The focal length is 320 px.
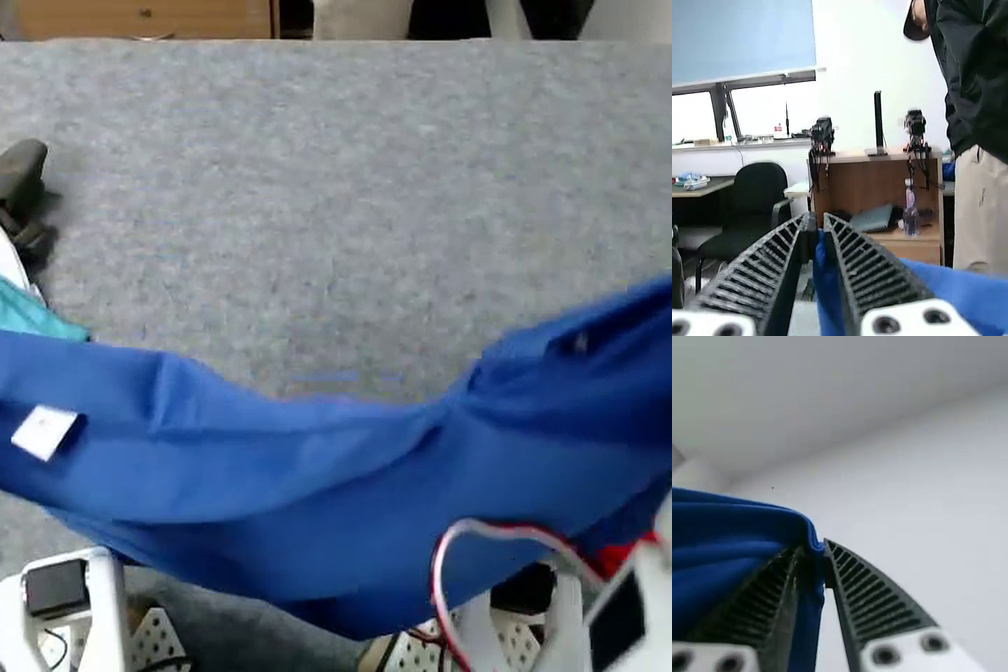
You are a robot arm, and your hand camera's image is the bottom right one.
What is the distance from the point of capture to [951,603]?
33.6 centimetres

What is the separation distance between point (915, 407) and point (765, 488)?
0.414 metres

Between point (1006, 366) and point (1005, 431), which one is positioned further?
point (1006, 366)

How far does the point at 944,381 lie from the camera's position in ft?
2.280

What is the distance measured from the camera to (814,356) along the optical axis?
2.261 ft

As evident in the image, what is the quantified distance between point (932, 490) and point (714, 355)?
57.0 centimetres

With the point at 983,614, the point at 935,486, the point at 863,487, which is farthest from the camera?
the point at 863,487

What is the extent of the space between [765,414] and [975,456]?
1.693 feet

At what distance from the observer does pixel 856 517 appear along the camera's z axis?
1.761 feet

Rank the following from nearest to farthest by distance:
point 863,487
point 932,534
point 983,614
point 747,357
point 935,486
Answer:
point 983,614 < point 932,534 < point 935,486 < point 863,487 < point 747,357

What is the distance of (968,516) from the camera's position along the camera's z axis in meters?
0.426

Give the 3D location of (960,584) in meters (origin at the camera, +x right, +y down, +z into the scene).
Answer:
(0.131, 0.088, 0.351)

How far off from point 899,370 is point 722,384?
417 millimetres

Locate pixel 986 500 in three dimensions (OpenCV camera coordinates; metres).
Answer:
(0.199, -0.004, 0.434)

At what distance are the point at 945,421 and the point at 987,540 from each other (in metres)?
0.360

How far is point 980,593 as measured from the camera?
33.1cm

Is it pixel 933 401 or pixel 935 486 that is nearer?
pixel 935 486

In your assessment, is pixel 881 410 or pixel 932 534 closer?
pixel 932 534

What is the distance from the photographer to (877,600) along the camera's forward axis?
94mm

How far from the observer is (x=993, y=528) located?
15.41 inches

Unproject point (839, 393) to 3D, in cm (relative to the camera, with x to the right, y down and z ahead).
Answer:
(-0.1, -26.0, 74.1)

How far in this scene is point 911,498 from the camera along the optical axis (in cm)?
51.2

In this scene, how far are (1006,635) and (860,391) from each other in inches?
23.30
